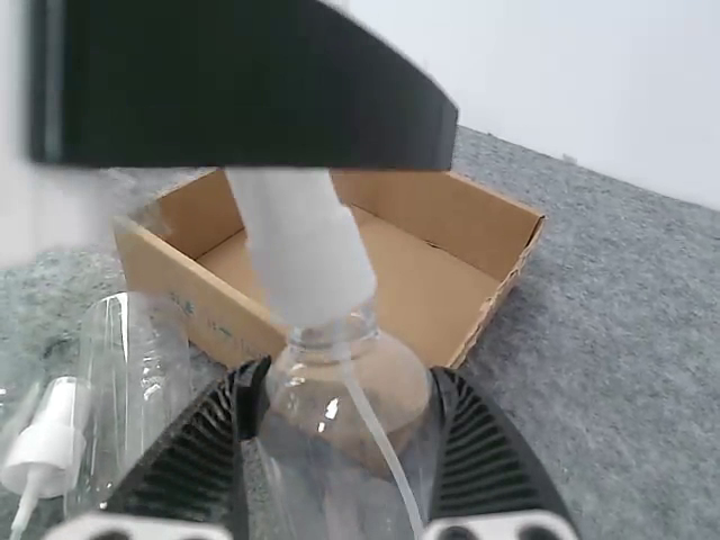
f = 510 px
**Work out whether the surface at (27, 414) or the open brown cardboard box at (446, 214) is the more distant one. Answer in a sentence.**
Of the surface at (27, 414) and the open brown cardboard box at (446, 214), the more remote from the camera is the open brown cardboard box at (446, 214).

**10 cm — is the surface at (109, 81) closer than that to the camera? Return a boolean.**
true

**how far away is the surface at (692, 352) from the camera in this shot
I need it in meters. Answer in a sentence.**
Looking through the camera, the surface at (692, 352) is about 0.293 m away.

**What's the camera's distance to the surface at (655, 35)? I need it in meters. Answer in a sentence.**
From the lens, the surface at (655, 35) is about 0.365 m away.

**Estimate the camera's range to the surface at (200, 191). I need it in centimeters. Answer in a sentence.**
The distance from the camera to the surface at (200, 191) is 26.2 cm.

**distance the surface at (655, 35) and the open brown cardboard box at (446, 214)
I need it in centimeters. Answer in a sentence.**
Taking depth into account, the surface at (655, 35) and the open brown cardboard box at (446, 214) are 21.7 cm apart.

